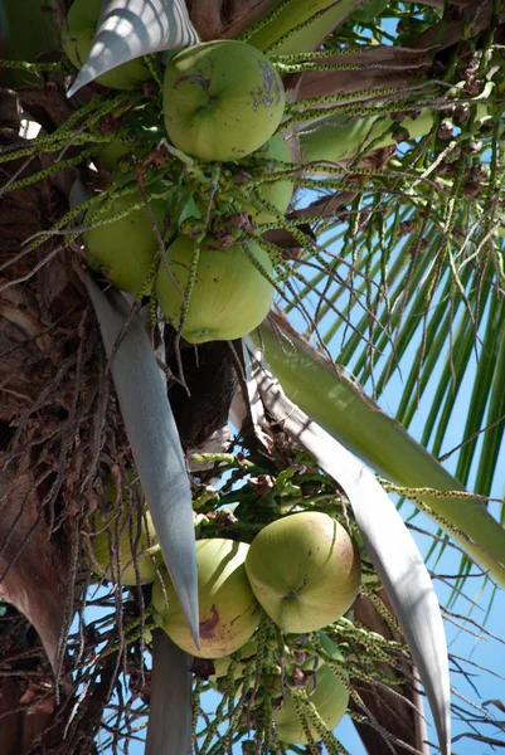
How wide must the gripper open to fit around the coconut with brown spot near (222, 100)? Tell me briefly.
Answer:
0.18 m
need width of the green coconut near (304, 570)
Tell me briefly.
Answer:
Approximately 0.19 m.
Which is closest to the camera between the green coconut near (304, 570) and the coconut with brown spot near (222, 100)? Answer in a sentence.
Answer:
The closer one is the coconut with brown spot.
